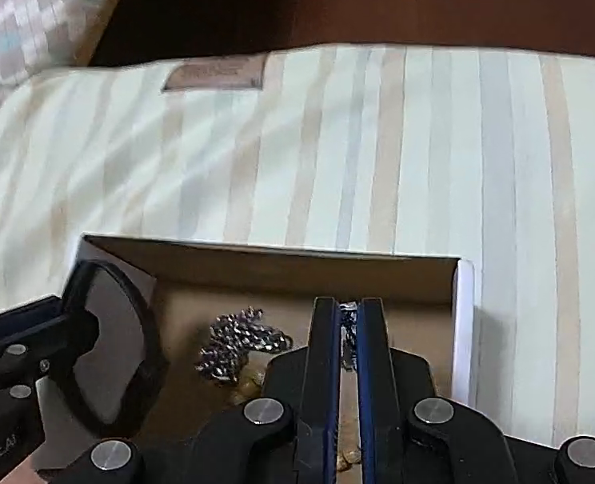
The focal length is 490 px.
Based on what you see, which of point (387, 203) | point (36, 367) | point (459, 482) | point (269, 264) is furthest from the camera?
point (387, 203)

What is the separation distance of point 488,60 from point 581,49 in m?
0.66

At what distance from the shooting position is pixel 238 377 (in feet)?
0.81

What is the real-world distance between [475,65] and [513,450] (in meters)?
0.25

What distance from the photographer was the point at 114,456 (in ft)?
0.23

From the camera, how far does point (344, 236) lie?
260 mm

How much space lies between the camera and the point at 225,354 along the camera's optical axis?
0.818 ft

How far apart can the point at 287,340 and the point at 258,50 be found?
0.81 m

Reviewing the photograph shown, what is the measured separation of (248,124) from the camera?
296 mm

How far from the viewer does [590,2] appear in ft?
2.48

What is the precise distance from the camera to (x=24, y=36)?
0.43 meters

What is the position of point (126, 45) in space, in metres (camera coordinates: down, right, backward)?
(-0.451, -0.414, -1.051)

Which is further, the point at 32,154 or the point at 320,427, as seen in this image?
the point at 32,154

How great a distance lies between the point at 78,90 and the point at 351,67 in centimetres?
23.1

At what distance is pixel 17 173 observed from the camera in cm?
35.5

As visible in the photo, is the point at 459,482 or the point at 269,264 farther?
the point at 269,264

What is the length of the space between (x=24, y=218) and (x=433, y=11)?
32.21 inches

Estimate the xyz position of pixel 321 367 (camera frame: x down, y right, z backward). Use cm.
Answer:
(2.5, 0.4, -9.7)

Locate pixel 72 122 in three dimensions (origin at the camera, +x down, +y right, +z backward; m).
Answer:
(-0.090, -0.181, -0.356)

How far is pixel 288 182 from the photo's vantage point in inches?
10.98

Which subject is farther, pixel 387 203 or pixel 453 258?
pixel 387 203

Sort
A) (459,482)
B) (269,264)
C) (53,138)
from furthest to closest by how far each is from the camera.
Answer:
(53,138) → (269,264) → (459,482)

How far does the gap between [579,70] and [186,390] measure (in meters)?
0.29
